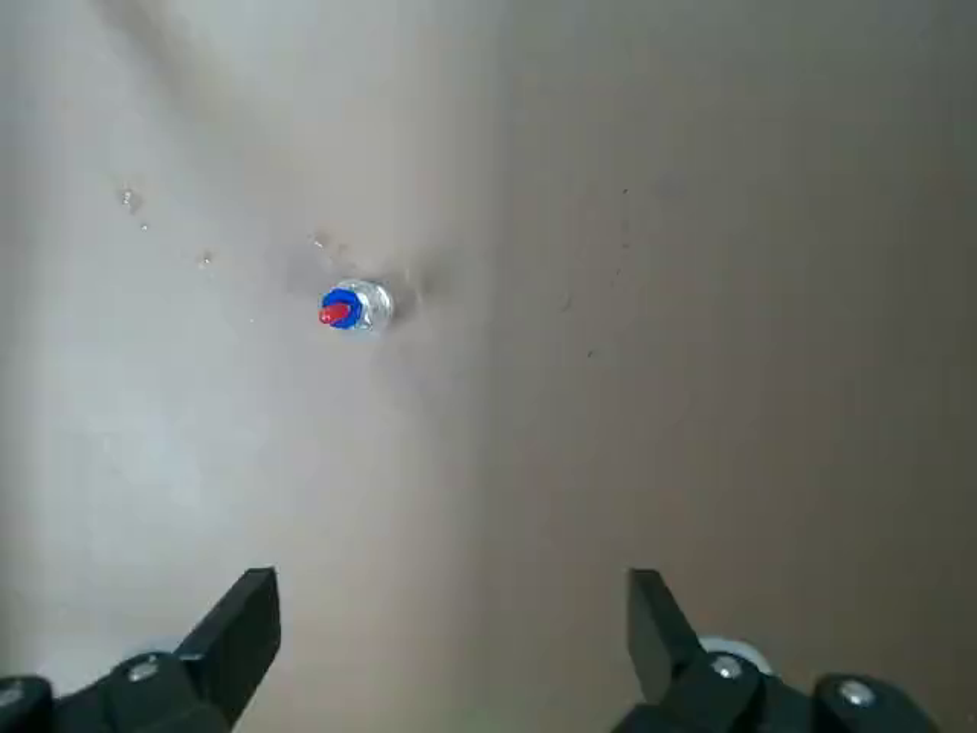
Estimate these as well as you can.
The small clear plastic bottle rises 4.3 inches from the table.
